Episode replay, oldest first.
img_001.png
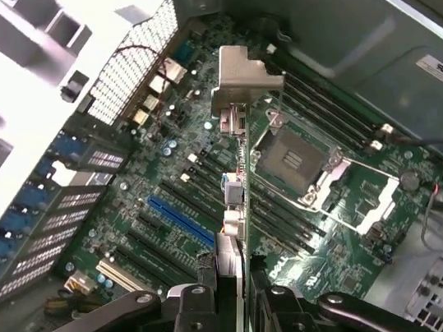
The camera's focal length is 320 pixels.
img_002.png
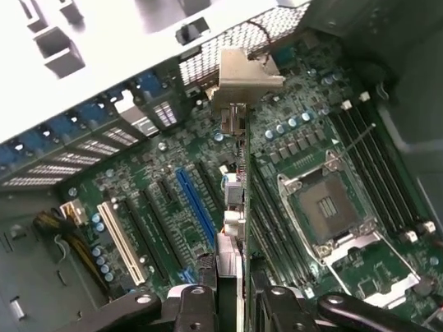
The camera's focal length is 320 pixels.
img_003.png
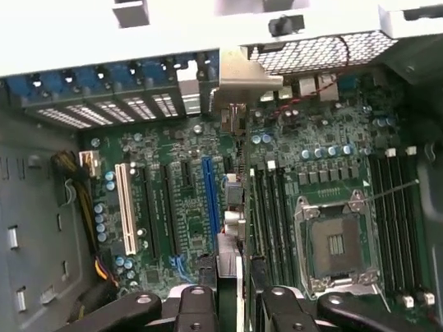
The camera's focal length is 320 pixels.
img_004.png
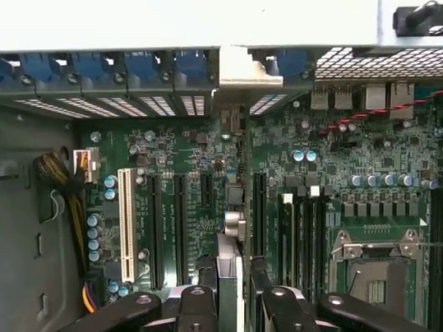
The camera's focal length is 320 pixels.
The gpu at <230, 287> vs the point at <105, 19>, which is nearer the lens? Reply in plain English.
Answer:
Looking at the gpu at <230, 287> and the point at <105, 19>, what sits nearer the lens is the point at <105, 19>.
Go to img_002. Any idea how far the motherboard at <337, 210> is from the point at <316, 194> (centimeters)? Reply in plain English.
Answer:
The 3D distance between the motherboard at <337, 210> and the point at <316, 194> comes to 2.7 centimetres.
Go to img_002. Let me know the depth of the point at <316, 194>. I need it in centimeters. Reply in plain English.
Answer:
Relative to the camera, the point at <316, 194> sits at a depth of 32.4 centimetres.
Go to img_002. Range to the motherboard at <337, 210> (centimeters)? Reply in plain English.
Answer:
From where the picture was taken, the motherboard at <337, 210> is about 32.4 centimetres away.
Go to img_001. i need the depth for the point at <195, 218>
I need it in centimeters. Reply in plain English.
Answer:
Relative to the camera, the point at <195, 218> sits at a depth of 33.0 centimetres.
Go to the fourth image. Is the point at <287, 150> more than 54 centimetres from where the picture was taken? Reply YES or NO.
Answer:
NO
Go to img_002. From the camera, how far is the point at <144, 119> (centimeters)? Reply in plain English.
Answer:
The point at <144, 119> appears at a camera distance of 25.2 centimetres.
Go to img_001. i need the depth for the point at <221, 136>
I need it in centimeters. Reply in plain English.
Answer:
Looking through the camera, the point at <221, 136> is about 33.5 centimetres away.
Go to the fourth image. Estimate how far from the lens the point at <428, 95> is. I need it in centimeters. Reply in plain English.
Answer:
The range from the camera to the point at <428, 95> is 24.8 centimetres.
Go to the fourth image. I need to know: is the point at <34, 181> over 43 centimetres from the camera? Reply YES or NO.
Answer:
NO
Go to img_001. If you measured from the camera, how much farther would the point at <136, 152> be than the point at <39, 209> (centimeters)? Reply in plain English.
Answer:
The point at <136, 152> is farther from the camera than the point at <39, 209> by 11.0 centimetres.
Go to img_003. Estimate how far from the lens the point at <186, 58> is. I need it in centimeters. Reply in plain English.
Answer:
The point at <186, 58> has a depth from the camera of 20.6 centimetres.
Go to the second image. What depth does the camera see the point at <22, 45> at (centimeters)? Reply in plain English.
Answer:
Judging by eye, the point at <22, 45> is 33.5 centimetres from the camera.
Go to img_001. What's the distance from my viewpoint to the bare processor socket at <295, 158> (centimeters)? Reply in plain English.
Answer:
The image puts the bare processor socket at <295, 158> at a depth of 33.7 centimetres.
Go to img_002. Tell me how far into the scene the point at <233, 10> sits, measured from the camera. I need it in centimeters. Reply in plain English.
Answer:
In camera coordinates, the point at <233, 10> has a depth of 18.0 centimetres.
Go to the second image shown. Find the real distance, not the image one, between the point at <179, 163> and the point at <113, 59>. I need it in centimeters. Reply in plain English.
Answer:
Going straight from the point at <179, 163> to the point at <113, 59> covers 15.8 centimetres.
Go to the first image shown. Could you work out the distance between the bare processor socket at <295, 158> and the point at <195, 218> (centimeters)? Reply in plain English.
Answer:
The 3D distance between the bare processor socket at <295, 158> and the point at <195, 218> comes to 12.0 centimetres.
